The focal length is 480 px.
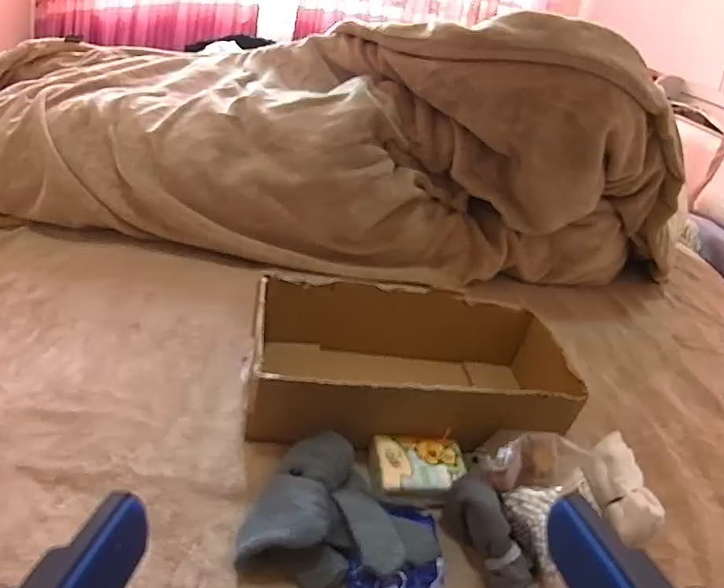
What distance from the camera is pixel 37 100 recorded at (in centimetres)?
51.9

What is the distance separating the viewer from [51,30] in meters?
2.13

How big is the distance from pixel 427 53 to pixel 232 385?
41.6cm

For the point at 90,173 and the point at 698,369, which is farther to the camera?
the point at 698,369

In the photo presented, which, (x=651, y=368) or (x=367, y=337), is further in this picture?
(x=651, y=368)

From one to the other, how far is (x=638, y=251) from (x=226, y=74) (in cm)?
75.2

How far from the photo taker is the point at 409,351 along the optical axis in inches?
17.30

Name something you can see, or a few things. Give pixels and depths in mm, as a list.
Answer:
- blue tissue pack (398, 584): 241 mm
- empty open cardboard box (410, 399): 310 mm
- yellow tissue pack (418, 462): 310 mm
- bunched tan duvet (316, 164): 515 mm

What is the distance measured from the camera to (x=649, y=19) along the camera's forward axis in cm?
190.3

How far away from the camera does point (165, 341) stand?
40.0 cm

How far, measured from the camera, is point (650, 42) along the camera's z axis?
191.1 centimetres

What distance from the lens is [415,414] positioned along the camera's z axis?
0.32 metres

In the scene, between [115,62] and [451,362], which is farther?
[115,62]

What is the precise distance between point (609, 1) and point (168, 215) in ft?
9.72

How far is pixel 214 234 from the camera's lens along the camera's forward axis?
21.07 inches

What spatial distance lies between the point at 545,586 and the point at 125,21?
9.985ft

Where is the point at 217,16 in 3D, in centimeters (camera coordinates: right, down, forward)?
(-77.9, -160.6, 232.2)

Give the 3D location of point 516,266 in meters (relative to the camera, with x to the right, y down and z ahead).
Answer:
(0.212, -0.042, 0.643)
